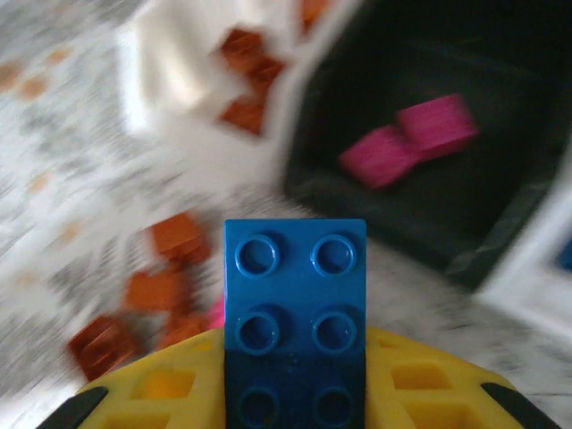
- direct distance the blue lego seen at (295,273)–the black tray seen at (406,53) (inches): 9.5
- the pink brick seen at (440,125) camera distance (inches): 8.5
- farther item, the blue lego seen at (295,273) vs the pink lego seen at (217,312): pink lego
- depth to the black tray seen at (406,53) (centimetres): 26.0
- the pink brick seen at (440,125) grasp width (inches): 1.4
